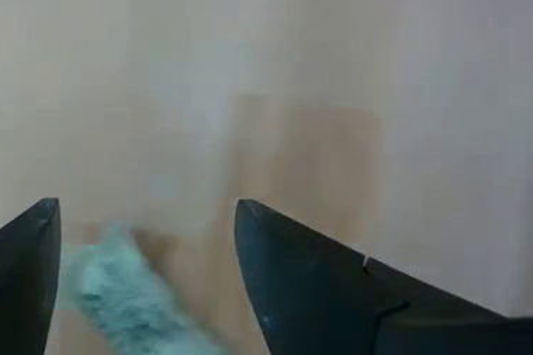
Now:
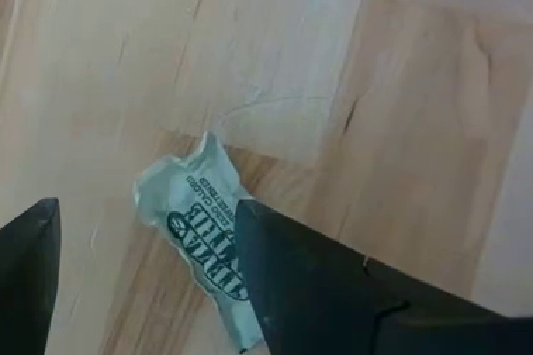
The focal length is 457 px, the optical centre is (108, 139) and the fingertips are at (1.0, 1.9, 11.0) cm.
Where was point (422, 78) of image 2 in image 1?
[289, 161]
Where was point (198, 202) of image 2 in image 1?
[109, 284]
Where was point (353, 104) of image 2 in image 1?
[237, 187]
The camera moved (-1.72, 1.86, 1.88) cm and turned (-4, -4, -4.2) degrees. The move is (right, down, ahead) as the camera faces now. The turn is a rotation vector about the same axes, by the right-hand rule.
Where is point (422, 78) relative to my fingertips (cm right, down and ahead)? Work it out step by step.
Same point in image 1: (289, 161)
Lens distortion: small
Without the rotation = (289, 161) rotated by (4, 4, 4.2) degrees = (326, 144)
Parallax in x = 326 − 422 = -96 px
Pixels from centre = 326 − 108 = 218 px
Depth = (focal length × move right − pixels from centre × move ahead) / parallax = (457 × (-1.72) − 218 × 1.88) / (-96) = (-786.04 − 409.84) / (-96) = -1195.88 / (-96) = 12.5 cm
Right of the camera = (x − centre x) × depth / focal length = (422 − 108) × 12.5 / 457 = 8.6 cm
Down from the camera = (y − centre y) × depth / focal length = (78 − 139) × 12.5 / 457 = -1.7 cm
Offset = (right, down, depth) − fingertips = (8.6, -1.7, 12.5) − (1.0, 1.9, 11.0) = (7.6, -3.6, 1.5) cm
Would closing now pinch that exact spot? no
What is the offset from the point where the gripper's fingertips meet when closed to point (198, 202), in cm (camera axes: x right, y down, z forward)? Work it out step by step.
Same point in image 1: (109, 284)
Lens distortion: small
Without the rotation = (109, 284) rotated by (4, 4, 4.2) degrees = (131, 251)
Parallax in x = 131 − 198 = -67 px
Pixels from centre = 131 − 108 = 23 px
Depth = (focal length × move right − pixels from centre × move ahead) / parallax = (457 × (-1.72) − 23 × 1.88) / (-67) = (-786.04 − 43.24) / (-67) = -829.28 / (-67) = 12.4 cm
Right of the camera = (x − centre x) × depth / focal length = (198 − 108) × 12.4 / 457 = 2.4 cm
Down from the camera = (y − centre y) × depth / focal length = (202 − 139) × 12.4 / 457 = 1.7 cm
Offset = (right, down, depth) − fingertips = (2.4, 1.7, 12.4) − (1.0, 1.9, 11.0) = (1.4, -0.2, 1.4) cm
Would closing now pinch that exact spot? maybe
